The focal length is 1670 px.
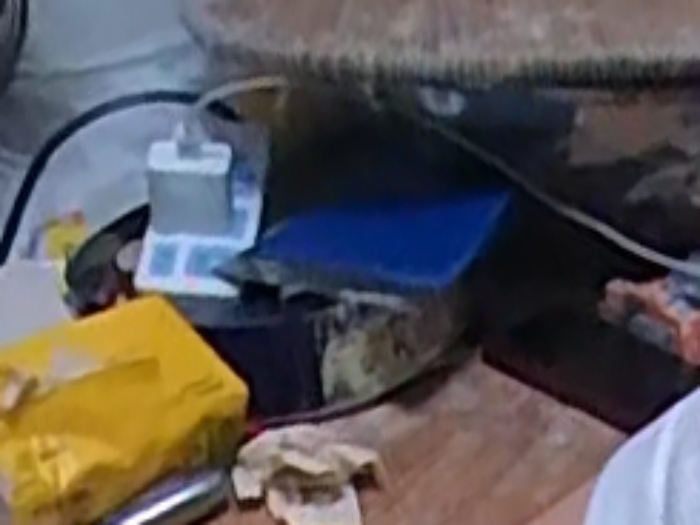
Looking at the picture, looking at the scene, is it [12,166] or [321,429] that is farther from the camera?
[12,166]

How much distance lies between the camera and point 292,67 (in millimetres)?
1032

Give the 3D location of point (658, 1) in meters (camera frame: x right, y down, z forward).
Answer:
(0.191, -0.162, 1.039)

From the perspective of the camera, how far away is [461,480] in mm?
951

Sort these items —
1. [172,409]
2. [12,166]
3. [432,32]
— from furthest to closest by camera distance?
[12,166]
[432,32]
[172,409]

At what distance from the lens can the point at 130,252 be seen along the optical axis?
3.726 feet

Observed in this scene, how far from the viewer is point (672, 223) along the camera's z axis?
3.600 ft

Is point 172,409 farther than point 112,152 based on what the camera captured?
No

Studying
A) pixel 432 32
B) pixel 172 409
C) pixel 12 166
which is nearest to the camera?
pixel 172 409

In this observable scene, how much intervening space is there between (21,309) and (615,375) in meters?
0.372

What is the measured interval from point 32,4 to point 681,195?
0.499 metres

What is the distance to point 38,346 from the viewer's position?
90.6 cm

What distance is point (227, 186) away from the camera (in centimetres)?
111.6

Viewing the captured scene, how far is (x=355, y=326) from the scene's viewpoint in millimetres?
998

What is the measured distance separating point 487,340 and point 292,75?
0.205 meters

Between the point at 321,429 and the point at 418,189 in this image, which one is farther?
the point at 418,189

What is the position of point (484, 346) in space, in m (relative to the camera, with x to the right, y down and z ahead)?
(0.085, 0.053, 1.054)

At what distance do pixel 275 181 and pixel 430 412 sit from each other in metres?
0.229

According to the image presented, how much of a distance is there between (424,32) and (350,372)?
0.214 meters

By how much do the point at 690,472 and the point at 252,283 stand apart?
74.7 centimetres

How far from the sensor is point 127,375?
0.922 meters

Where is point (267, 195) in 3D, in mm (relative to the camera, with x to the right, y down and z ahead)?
(-57, -46, 1153)

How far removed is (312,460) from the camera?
94.0 centimetres
